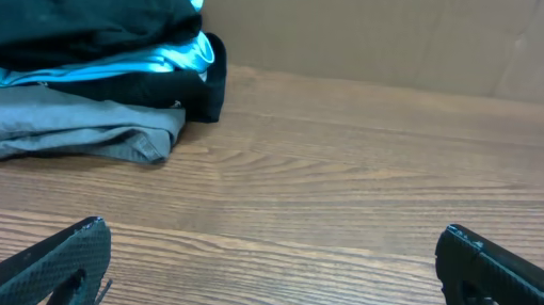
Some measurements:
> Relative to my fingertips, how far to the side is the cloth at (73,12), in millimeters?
Something like 198 mm left.
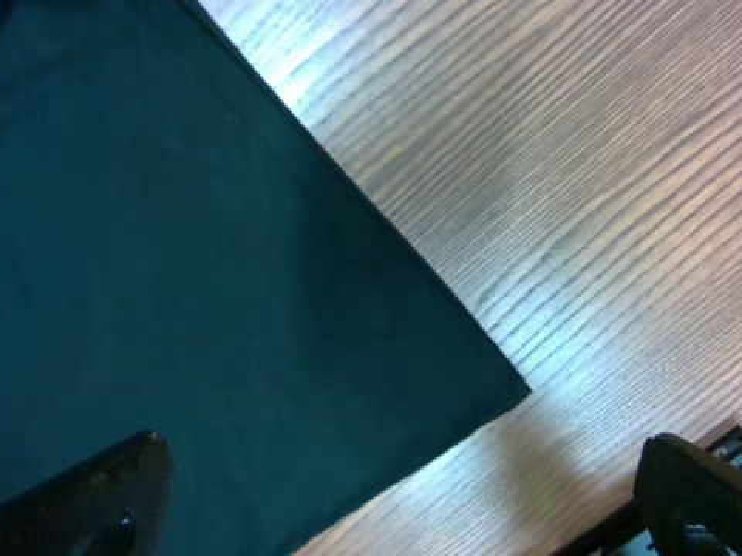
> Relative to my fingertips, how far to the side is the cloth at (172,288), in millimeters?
Something like 132 mm left.
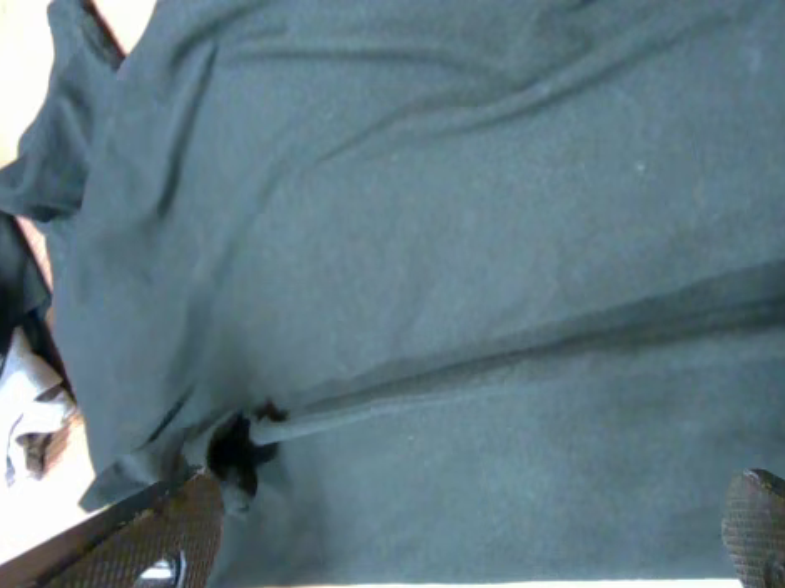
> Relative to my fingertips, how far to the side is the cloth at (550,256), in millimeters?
Something like 29 mm right.
